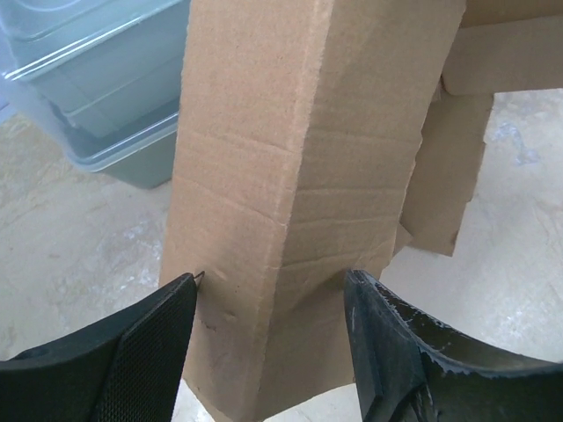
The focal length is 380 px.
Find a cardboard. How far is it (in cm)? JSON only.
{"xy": [311, 74], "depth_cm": 10.6}
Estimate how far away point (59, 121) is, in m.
0.291
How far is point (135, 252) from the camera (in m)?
0.411
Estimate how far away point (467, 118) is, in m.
0.352
